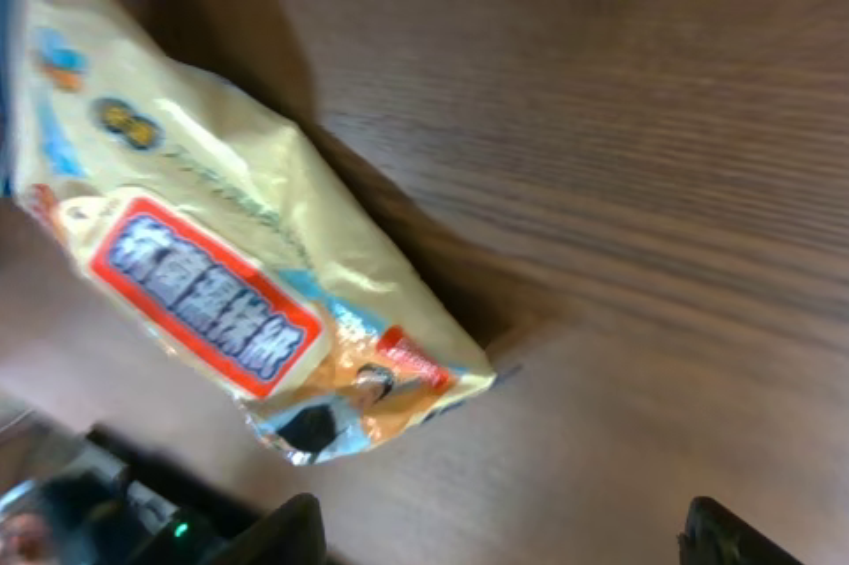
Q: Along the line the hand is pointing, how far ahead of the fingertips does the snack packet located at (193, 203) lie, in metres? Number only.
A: 0.138
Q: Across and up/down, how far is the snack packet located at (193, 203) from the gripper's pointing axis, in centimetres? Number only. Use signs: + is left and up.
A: 11.5, 2.1
